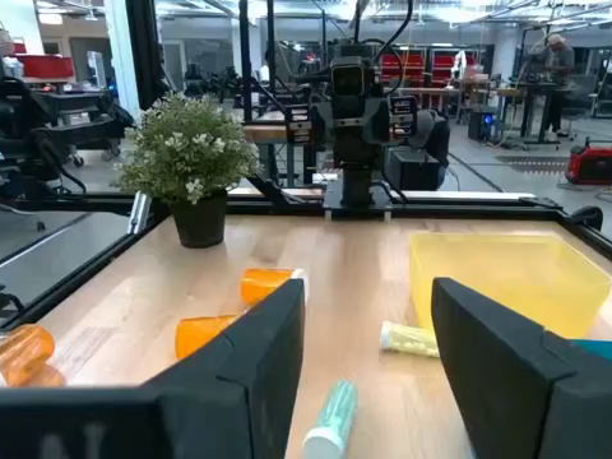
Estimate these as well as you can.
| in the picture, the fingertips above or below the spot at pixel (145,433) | above |
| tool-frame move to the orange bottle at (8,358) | 271mm left / 152mm down / 168mm forward |
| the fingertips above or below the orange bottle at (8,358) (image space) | above |
